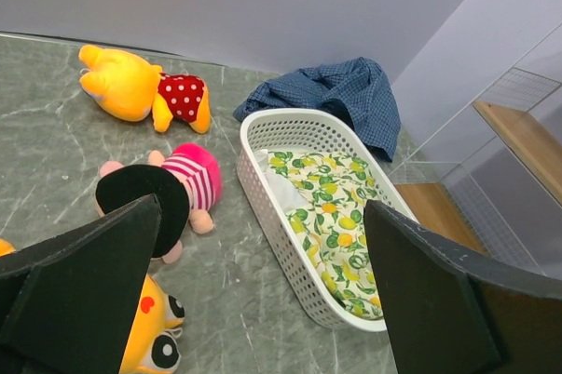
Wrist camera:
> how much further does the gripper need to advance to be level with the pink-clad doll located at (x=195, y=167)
0.207 m
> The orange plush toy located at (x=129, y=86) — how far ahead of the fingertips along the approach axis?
0.322 m
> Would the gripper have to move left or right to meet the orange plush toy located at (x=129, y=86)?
left
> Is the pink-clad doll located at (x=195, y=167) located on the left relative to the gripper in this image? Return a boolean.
true
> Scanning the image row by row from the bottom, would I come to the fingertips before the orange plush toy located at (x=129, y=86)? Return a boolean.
true
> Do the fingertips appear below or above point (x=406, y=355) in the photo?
above
